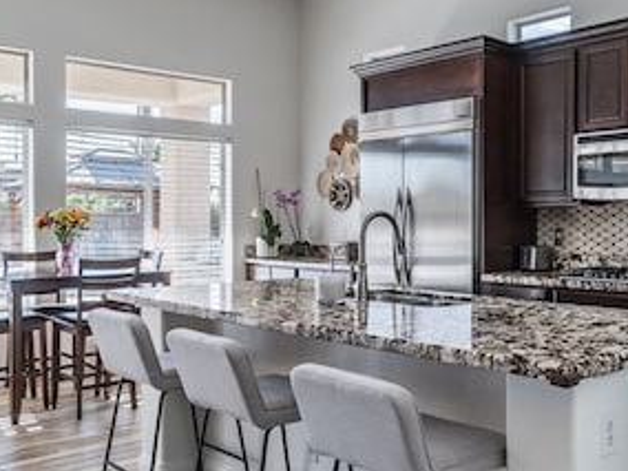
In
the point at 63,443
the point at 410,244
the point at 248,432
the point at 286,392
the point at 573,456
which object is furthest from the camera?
the point at 410,244

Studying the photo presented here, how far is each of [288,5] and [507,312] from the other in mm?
5551

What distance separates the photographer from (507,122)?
4.87m

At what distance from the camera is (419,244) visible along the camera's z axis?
5.19m

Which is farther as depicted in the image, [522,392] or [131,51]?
[131,51]

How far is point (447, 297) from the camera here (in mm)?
3109

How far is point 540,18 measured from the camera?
5143mm

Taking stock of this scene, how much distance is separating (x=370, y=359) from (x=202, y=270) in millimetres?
4436

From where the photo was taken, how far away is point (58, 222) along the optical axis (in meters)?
5.32

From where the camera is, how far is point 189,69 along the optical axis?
6747 millimetres

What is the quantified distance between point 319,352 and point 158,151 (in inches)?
163

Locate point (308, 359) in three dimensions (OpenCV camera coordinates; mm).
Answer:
(-8, 514, 3087)

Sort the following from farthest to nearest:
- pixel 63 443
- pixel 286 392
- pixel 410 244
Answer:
1. pixel 410 244
2. pixel 63 443
3. pixel 286 392

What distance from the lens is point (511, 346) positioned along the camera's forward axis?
1.83m

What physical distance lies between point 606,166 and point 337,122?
10.5 feet

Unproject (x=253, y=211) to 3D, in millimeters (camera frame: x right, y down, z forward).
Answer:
(-534, -230, 7138)

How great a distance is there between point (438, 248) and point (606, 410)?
3.24 m

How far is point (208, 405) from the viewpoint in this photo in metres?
2.64

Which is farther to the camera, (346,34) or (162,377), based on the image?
(346,34)

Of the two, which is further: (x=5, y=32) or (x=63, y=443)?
(x=5, y=32)

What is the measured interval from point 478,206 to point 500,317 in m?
2.41

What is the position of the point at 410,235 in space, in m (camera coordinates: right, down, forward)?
(0.71, 0.00, 5.28)

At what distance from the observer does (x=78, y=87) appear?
20.8 feet
